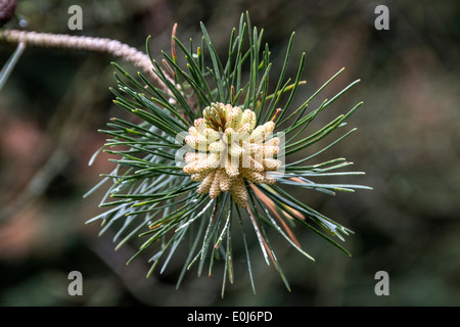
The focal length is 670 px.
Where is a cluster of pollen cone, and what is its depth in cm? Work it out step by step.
Location: (230, 151)
Edge pixels: (202, 111), (255, 183)
Size in pixels = sqrt((255 - 202)^2 + (183 - 111)^2) = 89 px
Physical size: about 3.3 cm
Depth = focal length * physical size / size in pixels = 670 * 3.3 / 89 = 24.8 cm
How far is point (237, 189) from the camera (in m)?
0.25
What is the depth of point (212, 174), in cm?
25.2
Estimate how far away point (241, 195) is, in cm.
25.4
